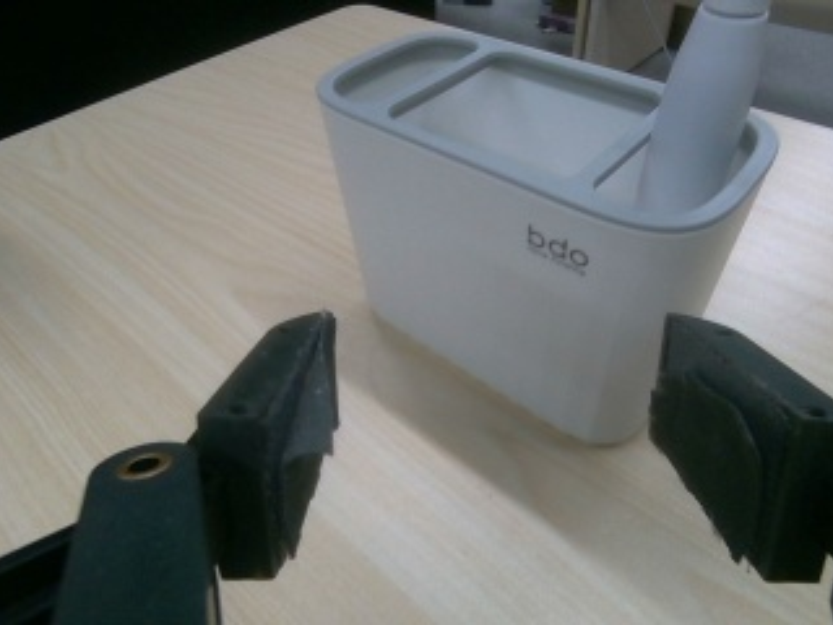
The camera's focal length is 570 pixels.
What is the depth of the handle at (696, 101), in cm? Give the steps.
Actual size ≈ 2.2 cm
Edges: (665, 92), (745, 117)
Apparent size = sqrt((745 - 665)^2 + (117 - 92)^2) = 84 px
Distance = focal length * actual size / apparent size = 570 * 2.2 / 84 = 14.9 cm
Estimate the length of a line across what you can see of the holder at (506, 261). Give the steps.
Actual size ≈ 12.7 cm
Edges: (437, 350), (575, 61)
Apparent size = sqrt((575 - 437)^2 + (350 - 61)^2) = 320 px
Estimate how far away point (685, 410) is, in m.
0.091
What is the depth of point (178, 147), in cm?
40.5
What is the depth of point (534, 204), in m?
0.157
